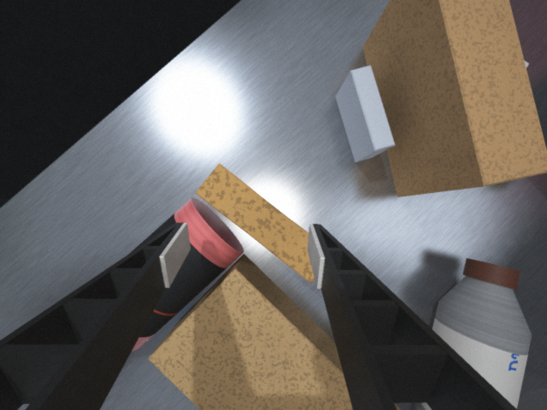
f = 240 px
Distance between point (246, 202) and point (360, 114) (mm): 102
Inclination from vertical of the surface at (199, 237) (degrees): 89
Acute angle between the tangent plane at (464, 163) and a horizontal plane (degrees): 90
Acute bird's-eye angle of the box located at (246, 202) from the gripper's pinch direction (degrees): 37
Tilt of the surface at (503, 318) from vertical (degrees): 59
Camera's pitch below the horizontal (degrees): 87
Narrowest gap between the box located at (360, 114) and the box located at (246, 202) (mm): 72
